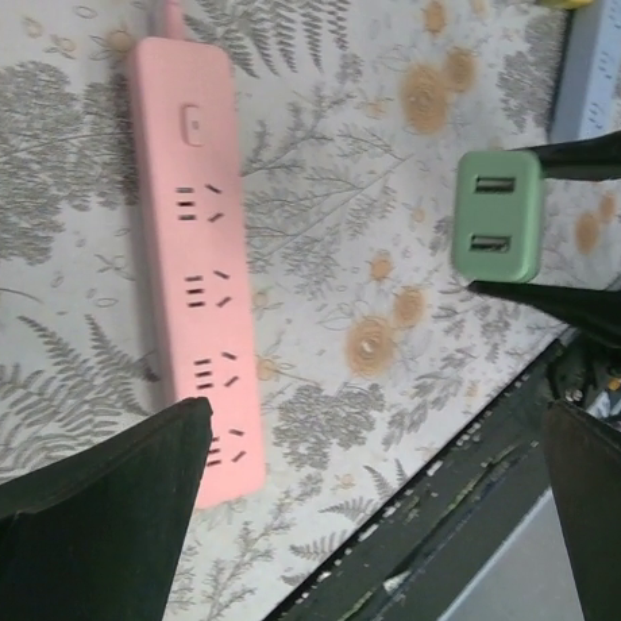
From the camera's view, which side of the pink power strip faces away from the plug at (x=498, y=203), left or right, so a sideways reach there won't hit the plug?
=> Left
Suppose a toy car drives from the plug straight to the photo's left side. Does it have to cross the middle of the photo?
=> Yes
